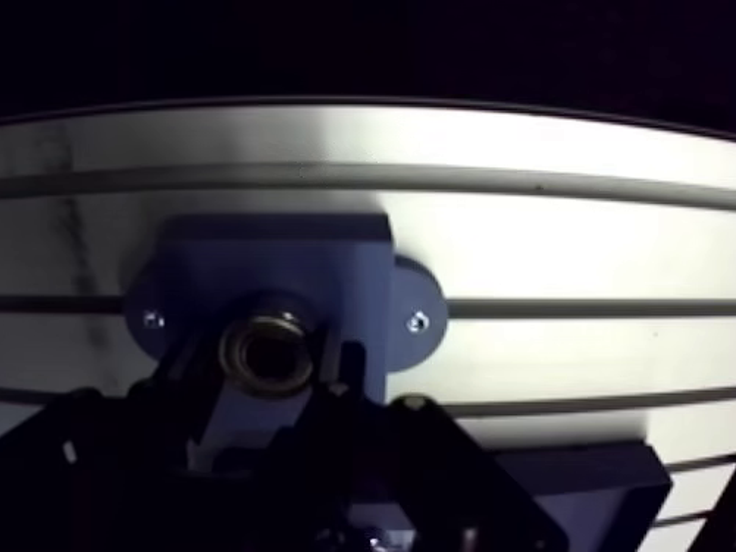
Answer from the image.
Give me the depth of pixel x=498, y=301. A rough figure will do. Somewhere near 22 centimetres.
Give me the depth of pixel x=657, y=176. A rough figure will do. Somewhere near 19 centimetres.
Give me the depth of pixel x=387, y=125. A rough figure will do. Somewhere near 18 centimetres.
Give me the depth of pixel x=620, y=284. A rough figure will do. Somewhere near 21 centimetres.
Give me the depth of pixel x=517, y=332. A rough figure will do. Somewhere near 22 centimetres.
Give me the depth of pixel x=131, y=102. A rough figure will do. Somewhere near 17 centimetres.
